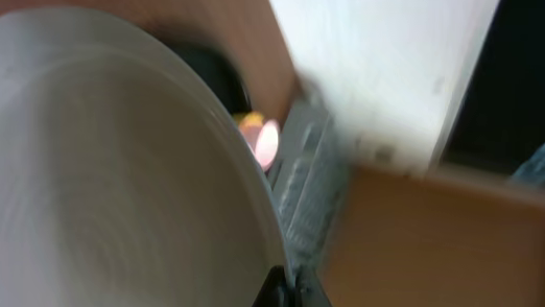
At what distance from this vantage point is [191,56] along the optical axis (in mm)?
475

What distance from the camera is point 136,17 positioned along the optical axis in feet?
1.298

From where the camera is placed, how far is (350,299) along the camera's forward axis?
1.102 metres

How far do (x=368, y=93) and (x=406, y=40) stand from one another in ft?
0.726

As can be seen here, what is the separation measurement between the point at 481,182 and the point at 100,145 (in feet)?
3.983

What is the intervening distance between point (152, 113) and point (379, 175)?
1.164m

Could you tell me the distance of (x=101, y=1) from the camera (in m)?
0.357

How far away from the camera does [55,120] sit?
5.48 inches

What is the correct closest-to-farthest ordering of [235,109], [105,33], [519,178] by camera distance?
1. [105,33]
2. [235,109]
3. [519,178]

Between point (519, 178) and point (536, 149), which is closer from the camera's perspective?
point (536, 149)

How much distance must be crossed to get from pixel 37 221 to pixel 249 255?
92 mm

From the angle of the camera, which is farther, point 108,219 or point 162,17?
point 162,17

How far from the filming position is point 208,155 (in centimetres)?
11.9

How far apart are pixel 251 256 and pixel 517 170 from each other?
3.576 ft

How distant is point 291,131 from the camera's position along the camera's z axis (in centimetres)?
84.0

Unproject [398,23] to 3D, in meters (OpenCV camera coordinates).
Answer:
(0.221, -0.228, 0.585)

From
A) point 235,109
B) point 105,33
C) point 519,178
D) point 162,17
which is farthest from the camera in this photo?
point 519,178

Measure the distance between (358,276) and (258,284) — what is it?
1.110m

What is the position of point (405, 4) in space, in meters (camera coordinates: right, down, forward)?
(0.217, -0.242, 0.543)

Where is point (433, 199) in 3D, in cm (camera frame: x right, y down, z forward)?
(54.7, 15.7, 110.8)

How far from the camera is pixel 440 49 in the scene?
601mm

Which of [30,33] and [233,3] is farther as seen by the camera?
[233,3]

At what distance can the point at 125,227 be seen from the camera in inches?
5.33
